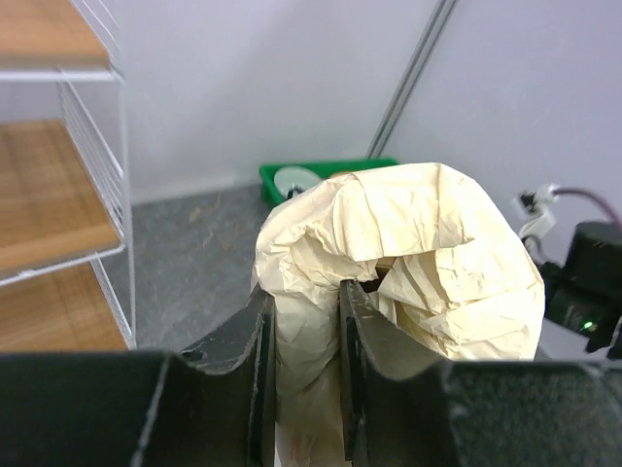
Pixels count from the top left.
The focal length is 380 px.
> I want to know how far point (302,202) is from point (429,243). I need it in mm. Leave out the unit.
43
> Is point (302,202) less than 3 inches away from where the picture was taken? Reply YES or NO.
NO.
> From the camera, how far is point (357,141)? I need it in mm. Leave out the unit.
976
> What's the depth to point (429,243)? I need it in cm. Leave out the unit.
11.8
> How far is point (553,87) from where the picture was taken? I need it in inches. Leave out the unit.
26.4
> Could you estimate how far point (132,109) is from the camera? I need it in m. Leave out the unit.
0.584
